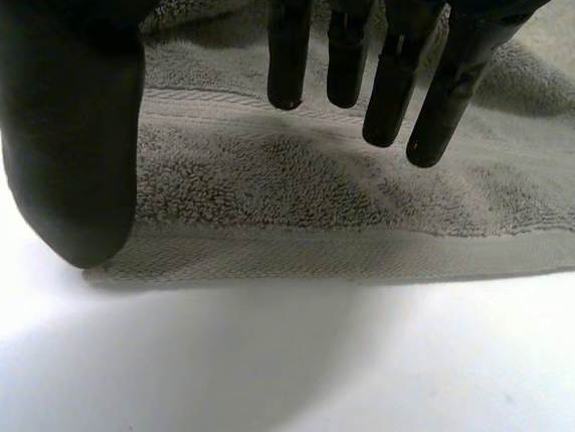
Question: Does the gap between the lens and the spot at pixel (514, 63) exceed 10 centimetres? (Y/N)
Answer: Y

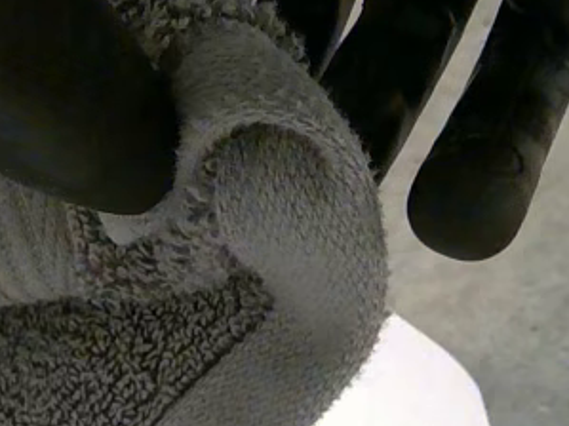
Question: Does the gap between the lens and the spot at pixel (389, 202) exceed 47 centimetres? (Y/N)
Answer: Y

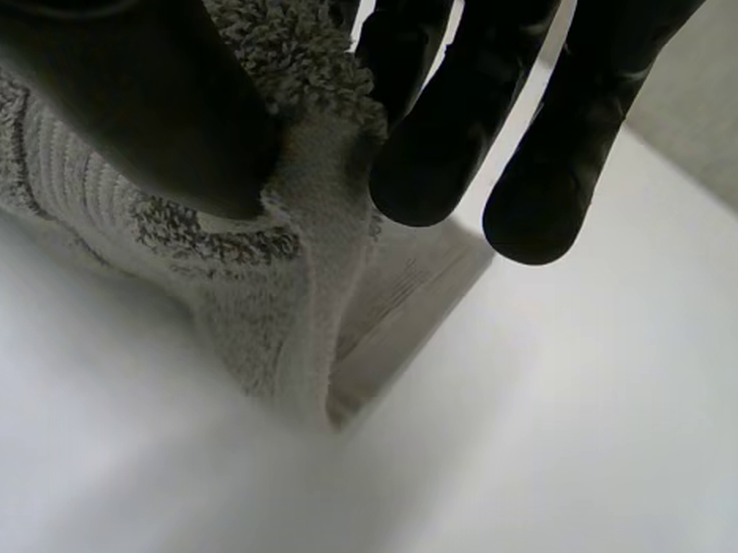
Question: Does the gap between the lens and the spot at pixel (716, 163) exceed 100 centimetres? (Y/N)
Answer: N

